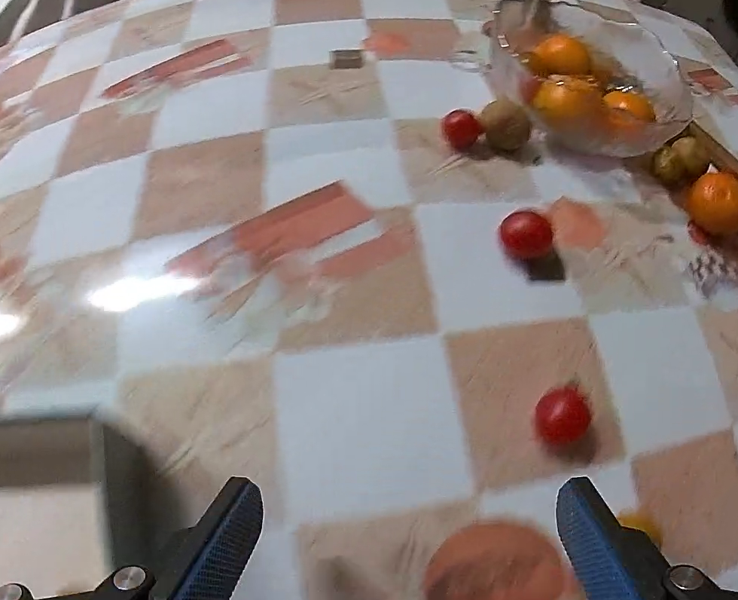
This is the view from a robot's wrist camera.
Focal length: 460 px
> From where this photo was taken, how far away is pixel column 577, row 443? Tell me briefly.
Roughly 15.9 centimeters.
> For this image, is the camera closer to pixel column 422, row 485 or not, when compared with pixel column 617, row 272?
yes
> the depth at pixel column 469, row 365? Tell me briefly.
Maybe 17.3 centimeters.
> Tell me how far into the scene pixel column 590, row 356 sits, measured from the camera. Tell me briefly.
Close to 17.7 centimeters.
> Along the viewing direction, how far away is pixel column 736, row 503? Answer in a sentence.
It's 14.4 centimeters away.
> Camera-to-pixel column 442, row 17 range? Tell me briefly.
Approximately 30.4 centimeters.
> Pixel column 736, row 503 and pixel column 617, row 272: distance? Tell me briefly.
Looks like 12.4 centimeters.
